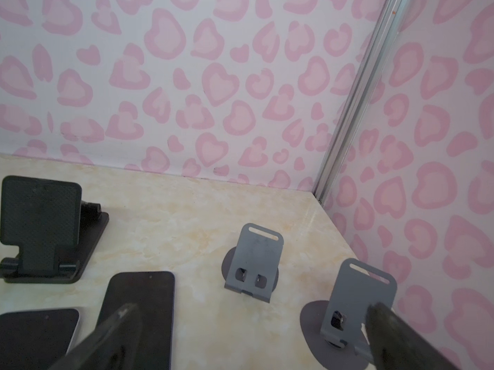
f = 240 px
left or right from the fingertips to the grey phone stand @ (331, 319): right
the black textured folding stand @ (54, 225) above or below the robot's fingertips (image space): above
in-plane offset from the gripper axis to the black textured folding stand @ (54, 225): left 20 centimeters / down 6 centimeters
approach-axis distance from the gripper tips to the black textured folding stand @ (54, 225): 14 centimeters
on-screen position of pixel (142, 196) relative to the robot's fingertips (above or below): above
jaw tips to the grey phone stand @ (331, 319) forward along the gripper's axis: 10 centimeters
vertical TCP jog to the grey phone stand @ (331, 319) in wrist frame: down 15 centimeters
